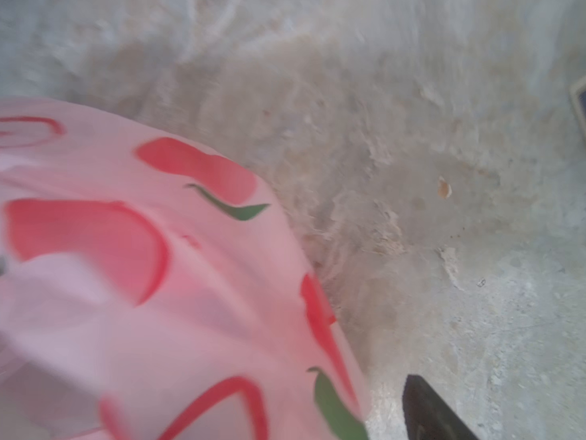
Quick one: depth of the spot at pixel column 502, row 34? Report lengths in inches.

5.7 in.

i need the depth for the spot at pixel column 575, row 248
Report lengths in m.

0.131 m.

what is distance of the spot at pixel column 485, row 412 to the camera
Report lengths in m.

0.144 m.

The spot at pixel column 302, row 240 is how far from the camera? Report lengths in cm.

18.0 cm.

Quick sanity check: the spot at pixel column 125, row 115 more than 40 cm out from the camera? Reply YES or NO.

NO.

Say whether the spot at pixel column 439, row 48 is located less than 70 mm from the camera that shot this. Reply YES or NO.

NO.

